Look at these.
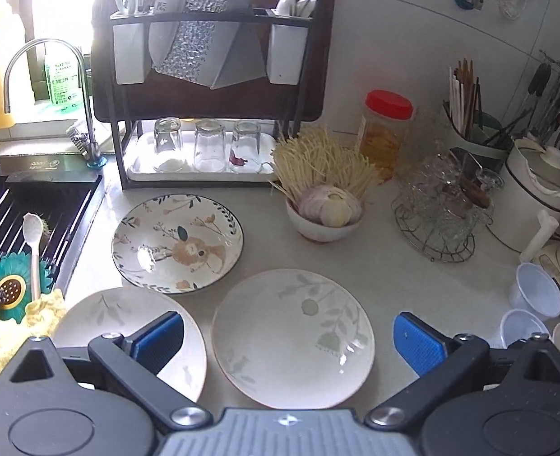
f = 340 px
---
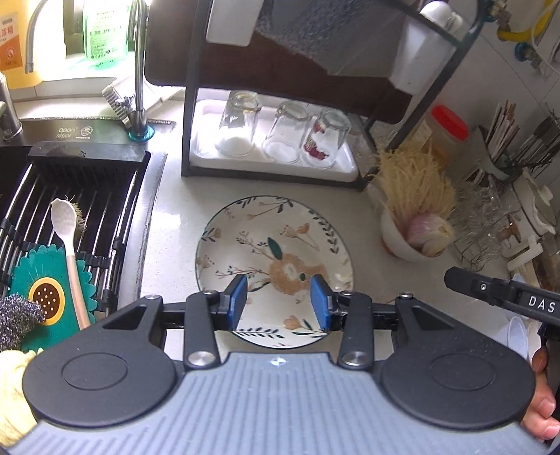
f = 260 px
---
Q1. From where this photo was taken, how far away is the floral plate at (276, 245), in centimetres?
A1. 32

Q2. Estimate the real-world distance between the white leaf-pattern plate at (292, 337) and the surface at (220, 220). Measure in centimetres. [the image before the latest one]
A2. 21

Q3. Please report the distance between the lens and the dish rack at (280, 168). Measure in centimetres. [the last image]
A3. 38

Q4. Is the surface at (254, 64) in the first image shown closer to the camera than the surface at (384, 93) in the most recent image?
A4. Nope.

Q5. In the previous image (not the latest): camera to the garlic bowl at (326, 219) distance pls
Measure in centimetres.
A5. 46

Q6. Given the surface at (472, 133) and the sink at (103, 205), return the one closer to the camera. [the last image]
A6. sink at (103, 205)

